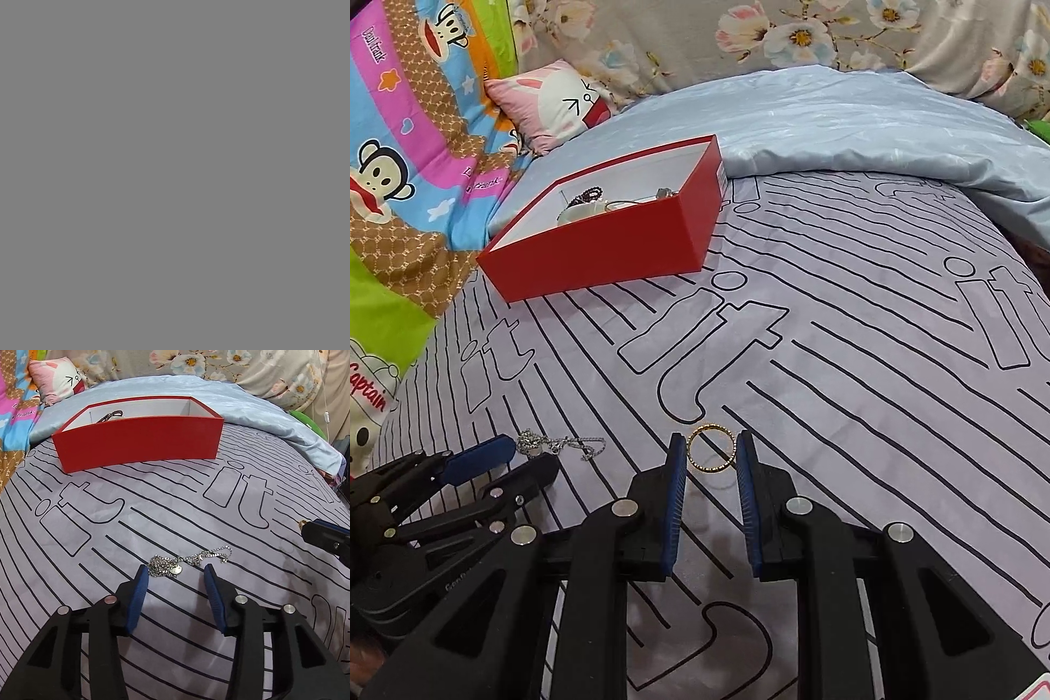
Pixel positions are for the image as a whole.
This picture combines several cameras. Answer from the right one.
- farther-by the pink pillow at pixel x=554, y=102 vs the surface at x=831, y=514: 65.4 centimetres
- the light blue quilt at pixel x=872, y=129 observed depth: 33.8 centimetres
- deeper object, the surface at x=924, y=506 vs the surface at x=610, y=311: The surface at x=610, y=311
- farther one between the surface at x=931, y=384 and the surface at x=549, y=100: The surface at x=549, y=100
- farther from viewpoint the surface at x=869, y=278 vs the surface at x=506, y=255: The surface at x=506, y=255
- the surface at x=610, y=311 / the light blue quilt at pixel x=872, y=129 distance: 41.6 centimetres
